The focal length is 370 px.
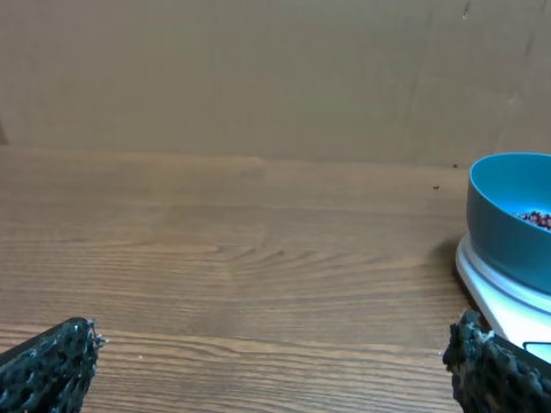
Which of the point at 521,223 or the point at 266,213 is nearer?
the point at 521,223

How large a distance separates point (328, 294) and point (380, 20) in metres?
0.386

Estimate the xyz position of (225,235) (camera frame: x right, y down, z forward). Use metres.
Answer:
(-0.056, 0.033, 0.419)

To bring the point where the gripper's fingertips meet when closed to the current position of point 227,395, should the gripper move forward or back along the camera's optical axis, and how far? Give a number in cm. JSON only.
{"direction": "forward", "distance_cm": 16.0}

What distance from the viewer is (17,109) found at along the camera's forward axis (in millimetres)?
606

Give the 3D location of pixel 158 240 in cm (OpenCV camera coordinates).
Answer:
(-12.7, 3.7, 40.8)

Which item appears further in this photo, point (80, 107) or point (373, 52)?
point (80, 107)

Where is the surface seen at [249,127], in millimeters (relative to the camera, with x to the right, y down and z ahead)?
(-41, -126, 599)

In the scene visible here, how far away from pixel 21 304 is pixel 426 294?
362mm

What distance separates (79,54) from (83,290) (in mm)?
391

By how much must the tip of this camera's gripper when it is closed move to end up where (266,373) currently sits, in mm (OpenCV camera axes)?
(-6, 88, 176)

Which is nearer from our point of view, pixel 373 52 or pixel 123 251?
pixel 123 251

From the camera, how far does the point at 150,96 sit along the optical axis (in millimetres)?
582

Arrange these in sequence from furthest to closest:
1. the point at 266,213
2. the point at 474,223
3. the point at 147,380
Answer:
the point at 266,213
the point at 474,223
the point at 147,380

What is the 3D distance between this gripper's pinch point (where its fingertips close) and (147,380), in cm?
21.2

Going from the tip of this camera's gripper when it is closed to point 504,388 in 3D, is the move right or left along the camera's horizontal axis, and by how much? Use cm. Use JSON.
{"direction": "right", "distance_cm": 4.8}

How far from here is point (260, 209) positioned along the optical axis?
0.469 metres

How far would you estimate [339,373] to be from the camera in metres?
0.271

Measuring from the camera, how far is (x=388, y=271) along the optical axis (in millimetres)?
372

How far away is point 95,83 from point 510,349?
636 millimetres

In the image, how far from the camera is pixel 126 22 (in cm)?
52.9

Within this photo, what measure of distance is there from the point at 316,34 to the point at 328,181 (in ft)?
0.680

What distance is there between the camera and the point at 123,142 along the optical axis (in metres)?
0.625

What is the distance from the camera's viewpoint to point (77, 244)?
1.302 feet

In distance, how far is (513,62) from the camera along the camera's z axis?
0.524 m

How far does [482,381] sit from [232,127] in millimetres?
555

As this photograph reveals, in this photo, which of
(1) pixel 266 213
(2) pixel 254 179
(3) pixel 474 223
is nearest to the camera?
(3) pixel 474 223
